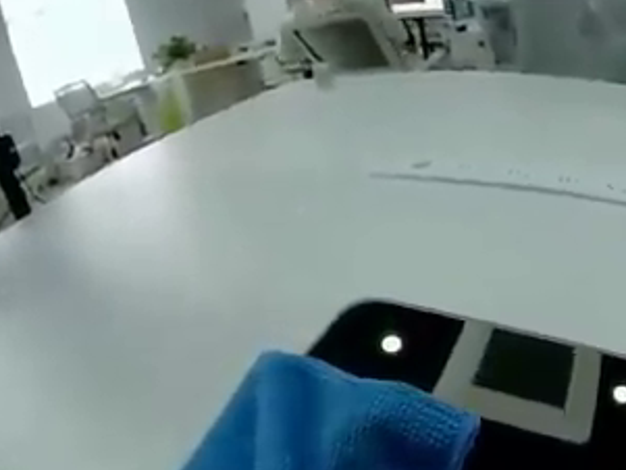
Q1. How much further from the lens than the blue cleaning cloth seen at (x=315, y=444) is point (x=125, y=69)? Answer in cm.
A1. 447.9 cm

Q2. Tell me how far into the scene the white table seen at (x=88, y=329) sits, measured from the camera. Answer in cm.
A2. 23.7 cm

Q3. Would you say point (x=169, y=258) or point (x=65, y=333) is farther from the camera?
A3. Point (x=169, y=258)

